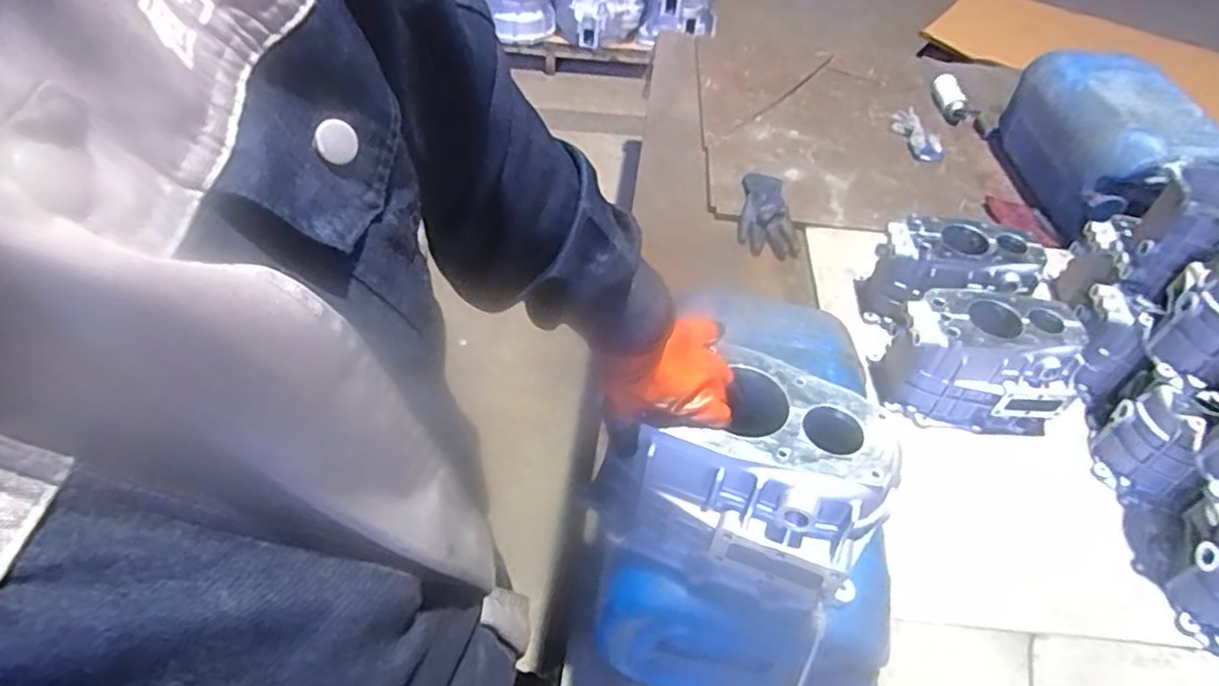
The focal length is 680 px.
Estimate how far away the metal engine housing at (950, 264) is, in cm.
115.6
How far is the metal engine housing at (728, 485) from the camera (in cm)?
61.7
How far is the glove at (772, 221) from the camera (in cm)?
137.4
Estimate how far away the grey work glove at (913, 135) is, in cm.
158.1
